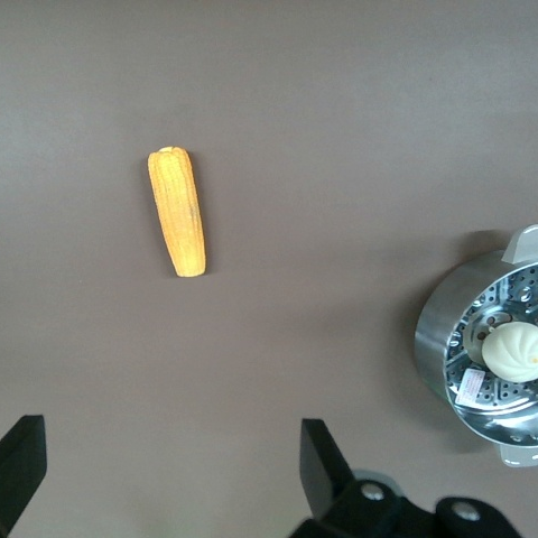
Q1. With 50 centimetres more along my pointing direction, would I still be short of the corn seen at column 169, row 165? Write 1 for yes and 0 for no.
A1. 0

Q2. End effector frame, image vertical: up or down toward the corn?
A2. up

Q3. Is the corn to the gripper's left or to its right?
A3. left

